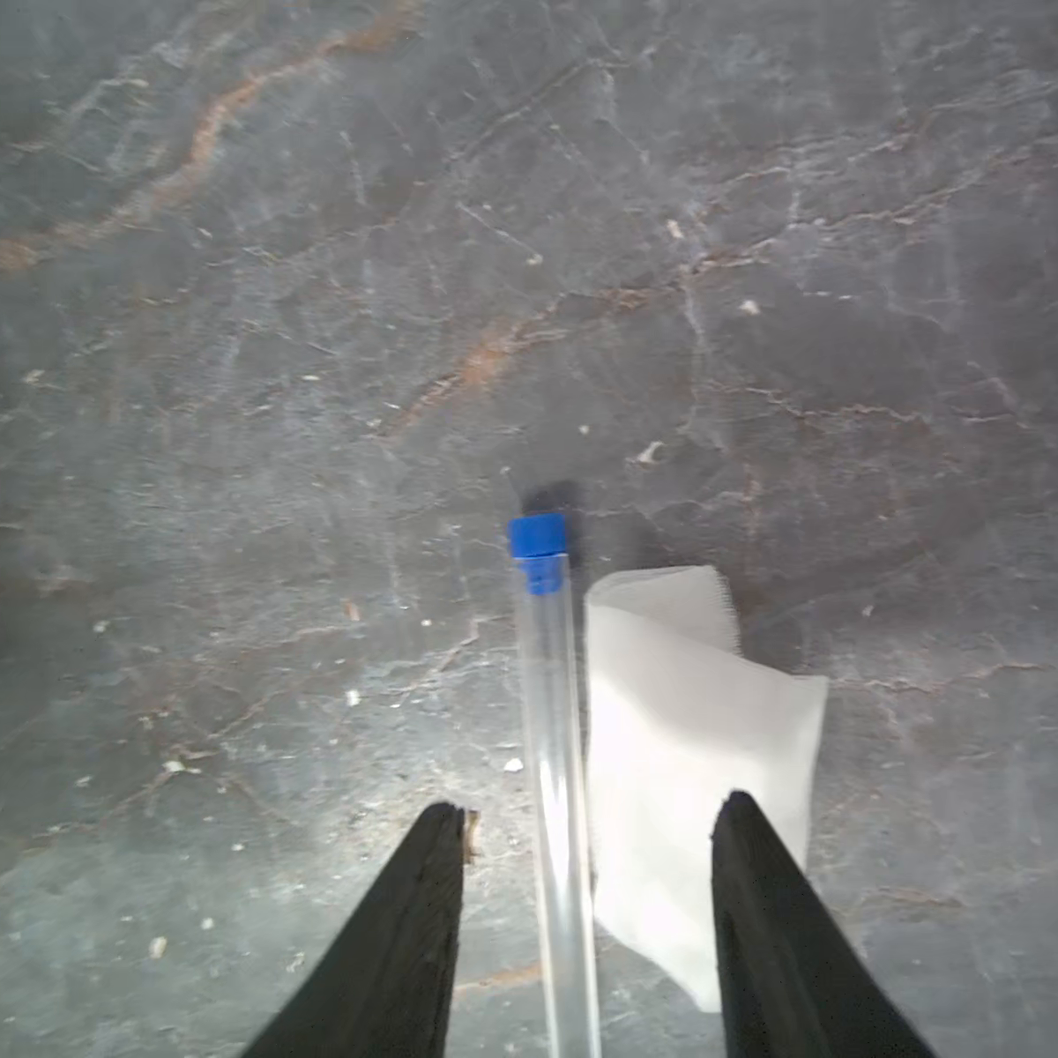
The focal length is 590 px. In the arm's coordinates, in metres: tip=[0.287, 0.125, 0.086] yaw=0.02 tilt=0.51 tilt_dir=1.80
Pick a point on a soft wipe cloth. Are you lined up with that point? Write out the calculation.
Soft wipe cloth: at (702, 725)
Going straight down, the gripper lands at: (613, 712)
Error right in the picture ≈ 0.025 m
Error up in the picture ≈ -0.001 m
Picture right, in the arm's axes = (cos(yaw), sin(yaw)) = (cos(0.02), sin(0.02)) = (1.000, 0.020)
Picture up, in the arm's axes = (-sin(yaw), cos(yaw)) = (-0.020, 1.000)
Move = error right × picture right + error up × picture up = 0.025 × (1.000, 0.020) + (-0.001) × (-0.020, 1.000) = (0.025, -0.001) m
Target = tip + move = (0.287, 0.125) + (0.025, -0.001) = (0.312, 0.124) m
Distance to move = √(0.025² + (-0.001)²) = 0.025 m
Lined up (within 0.02 m)? 0.025 ≥ 0.02, so no
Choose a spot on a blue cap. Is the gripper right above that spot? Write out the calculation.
Blue cap: at (537, 531)
Going straight down, the gripper lands at: (613, 712)
Error right in the picture ≈ -0.022 m
Error up in the picture ≈ 0.048 m
Picture right, in the arm's axes = (cos(yaw), sin(yaw)) = (cos(0.02), sin(0.02)) = (1.000, 0.020)
Picture up, in the arm's axes = (-sin(yaw), cos(yaw)) = (-0.020, 1.000)
Move = error right × picture right + error up × picture up = -0.022 × (1.000, 0.020) + 0.048 × (-0.020, 1.000) = (-0.023, 0.048) m
Target = tip + move = (0.287, 0.125) + (-0.023, 0.048) = (0.264, 0.173) m
Distance to move = √((-0.023)² + 0.048²) = 0.053 m
Lined up (within 0.02 m)? 0.053 ≥ 0.02, so no
